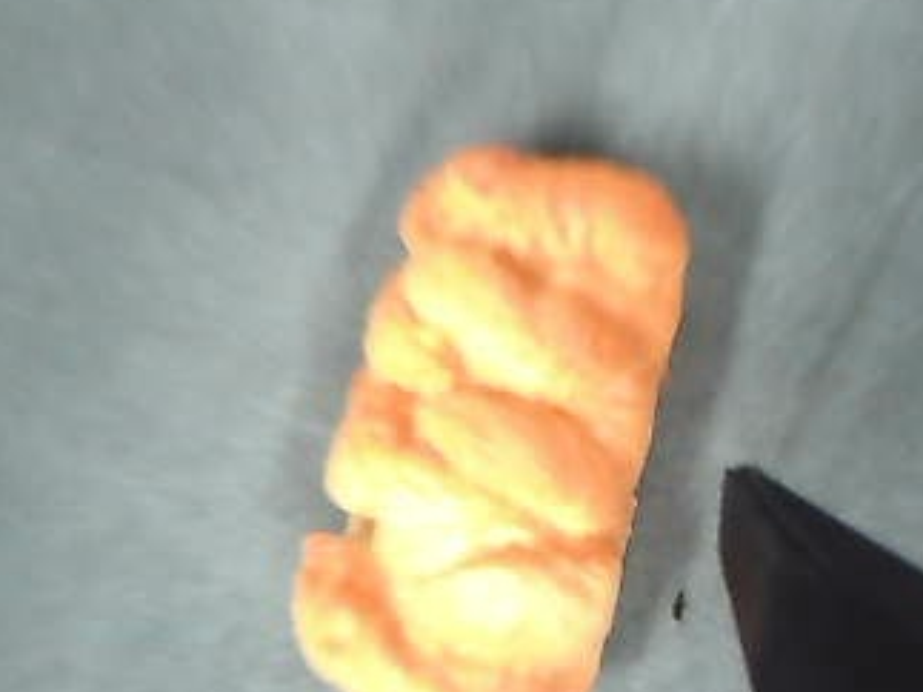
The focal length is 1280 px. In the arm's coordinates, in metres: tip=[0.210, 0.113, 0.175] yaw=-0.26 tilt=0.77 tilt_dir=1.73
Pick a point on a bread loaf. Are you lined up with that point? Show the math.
Bread loaf: at (498, 433)
Going straight down, the gripper lands at: (559, 567)
Gap right in the image ~ -0.008 m
Gap up in the image ~ 0.023 m
Image right, in the arm's axes = (cos(yaw), sin(yaw)) = (cos(-0.26), sin(-0.26)) = (0.966, -0.257)
Image up, in the arm's axes = (-sin(yaw), cos(yaw)) = (0.257, 0.966)
Move = gap right * image right + gap up * image up = -0.008 * (0.966, -0.257) + 0.023 * (0.257, 0.966) = (-0.002, 0.024) m
Target = tip + move = (0.210, 0.113) + (-0.002, 0.024) = (0.208, 0.137) m
Distance to move = sqrt((-0.002)**2 + 0.024**2) = 0.024 m
Lined up (within 0.02 m)? 0.024 >= 0.02, so no
